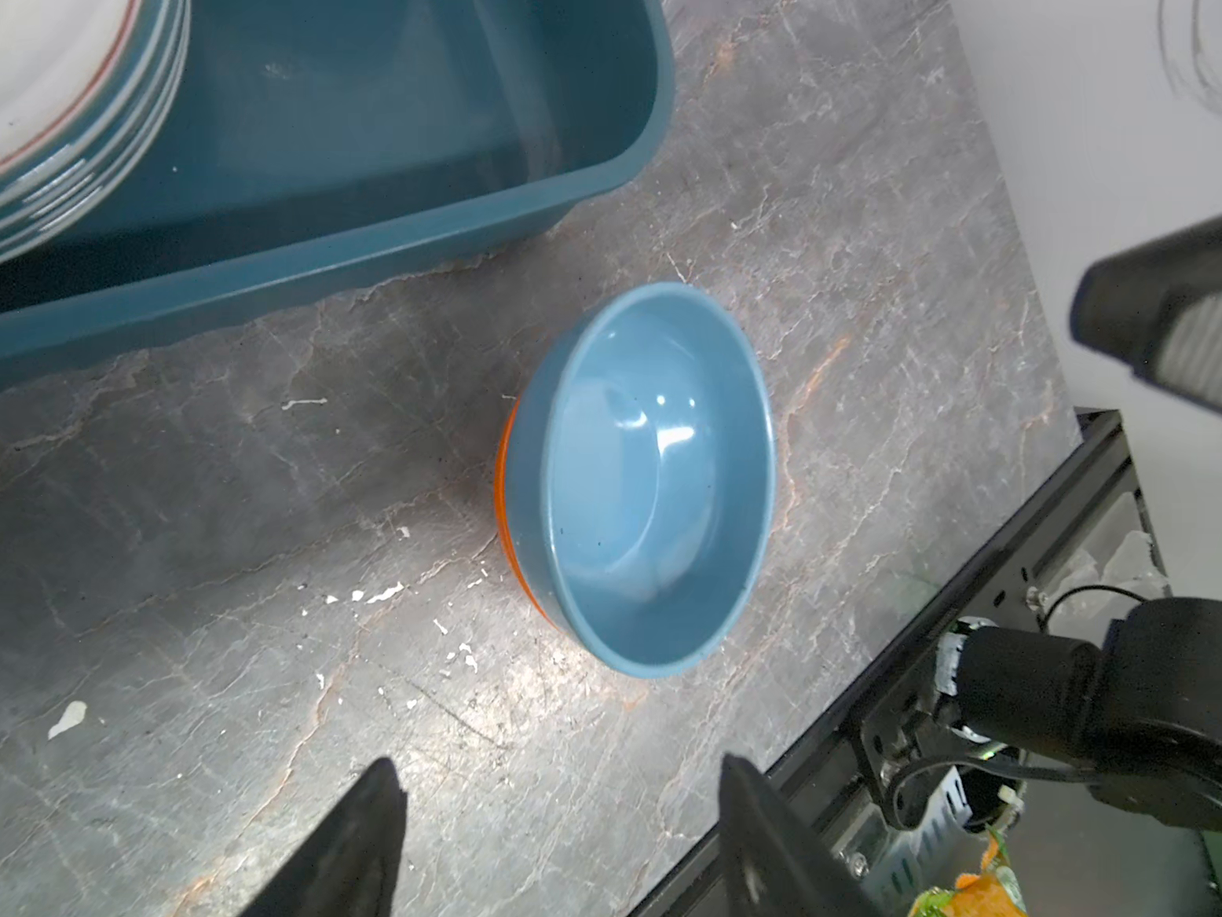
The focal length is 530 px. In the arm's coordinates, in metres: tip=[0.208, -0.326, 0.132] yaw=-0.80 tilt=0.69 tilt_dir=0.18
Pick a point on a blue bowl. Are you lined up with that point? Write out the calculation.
Blue bowl: pixel (634, 463)
Where the gripper would land if it went straight down: (424, 647)
Gap right in the picture ~ 0.075 m
Gap up in the picture ~ 0.068 m
Picture right, in the arm's axes = (cos(yaw), sin(yaw)) = (cos(-0.80), sin(-0.80)) = (0.697, -0.717)
Picture up, in the arm's axes = (-sin(yaw), cos(yaw)) = (0.717, 0.697)
Move = gap right * picture right + gap up * picture up = 0.075 * (0.697, -0.717) + 0.068 * (0.717, 0.697) = (0.101, -0.006) m
New position = tip + move = (0.208, -0.326) + (0.101, -0.006) = (0.309, -0.332) m
Distance to move = sqrt(0.101**2 + (-0.006)**2) = 0.101 m
Lined up (within 0.02 m)? 0.101 >= 0.02, so no
